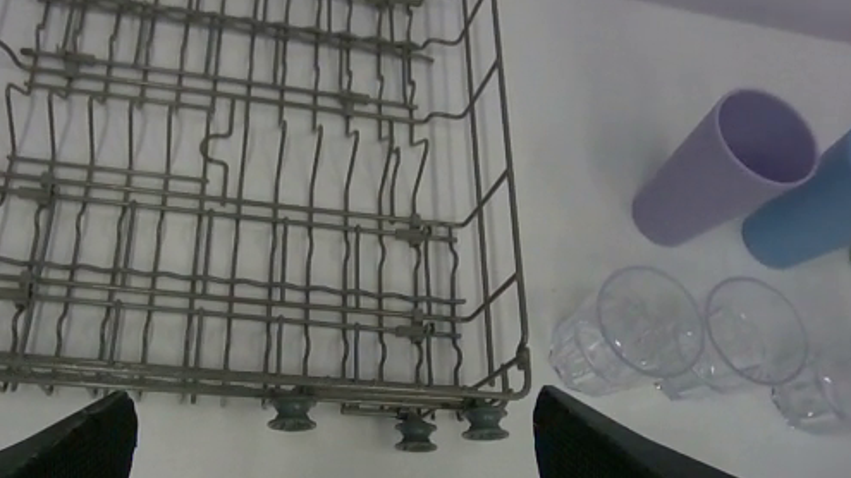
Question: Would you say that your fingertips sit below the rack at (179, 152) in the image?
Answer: Yes.

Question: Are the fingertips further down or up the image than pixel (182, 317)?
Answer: The fingertips are further down in the image.

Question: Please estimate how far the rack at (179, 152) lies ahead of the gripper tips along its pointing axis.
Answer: In the pointing direction, the distance still to close between the jaws and the rack is 0.368m.

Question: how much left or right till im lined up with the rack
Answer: The sideways correction needed to align the end effector with the rack is 0.124m to the left.

